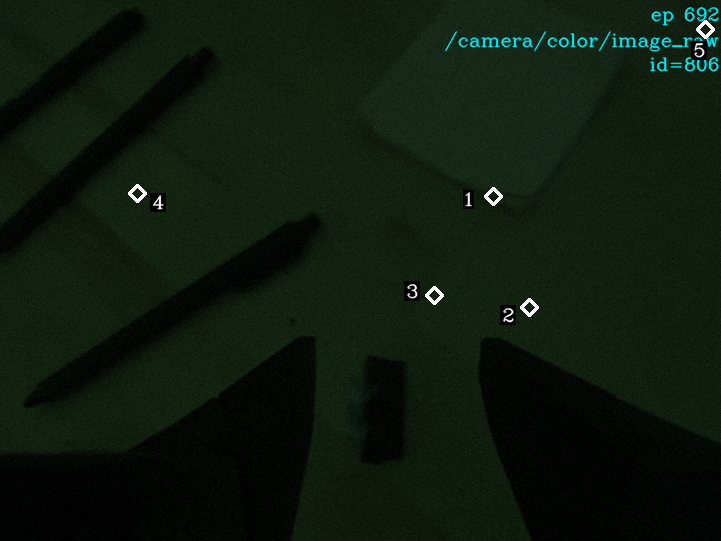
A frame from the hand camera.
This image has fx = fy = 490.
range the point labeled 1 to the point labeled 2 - 1.7 inches
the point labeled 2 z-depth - 6.7 inches
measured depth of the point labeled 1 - 7.2 inches
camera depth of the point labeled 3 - 7.0 inches
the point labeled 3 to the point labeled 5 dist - 5.6 inches
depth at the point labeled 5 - 7.2 inches
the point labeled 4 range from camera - 8.7 inches
